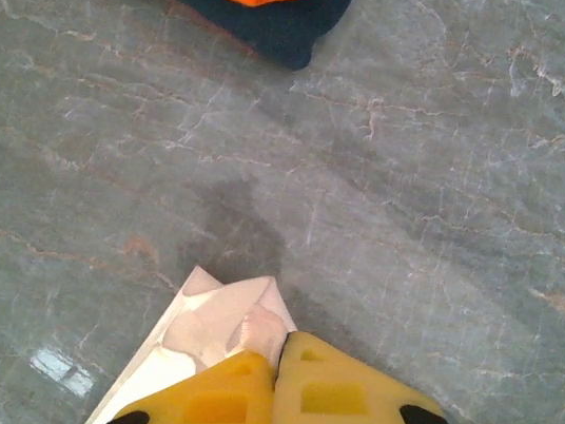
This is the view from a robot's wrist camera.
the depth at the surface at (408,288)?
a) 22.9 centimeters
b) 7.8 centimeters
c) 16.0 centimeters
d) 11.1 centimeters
a
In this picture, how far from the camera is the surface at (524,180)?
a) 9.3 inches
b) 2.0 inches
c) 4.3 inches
a
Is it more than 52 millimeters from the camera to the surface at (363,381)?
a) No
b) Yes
b
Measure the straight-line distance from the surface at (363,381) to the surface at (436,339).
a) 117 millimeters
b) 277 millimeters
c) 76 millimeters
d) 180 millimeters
d
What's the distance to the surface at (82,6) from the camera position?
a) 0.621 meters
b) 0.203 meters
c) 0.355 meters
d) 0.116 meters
b
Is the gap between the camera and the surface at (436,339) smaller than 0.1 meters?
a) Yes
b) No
b
